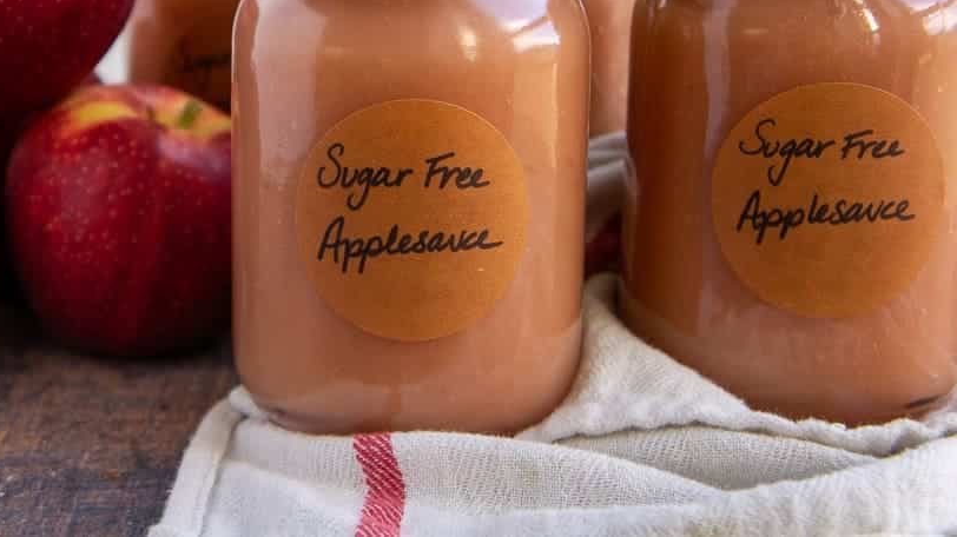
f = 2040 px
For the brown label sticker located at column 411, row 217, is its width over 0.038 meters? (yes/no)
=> yes
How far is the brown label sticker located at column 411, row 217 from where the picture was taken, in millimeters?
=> 436 millimeters
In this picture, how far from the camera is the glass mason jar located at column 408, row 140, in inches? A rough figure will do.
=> 17 inches
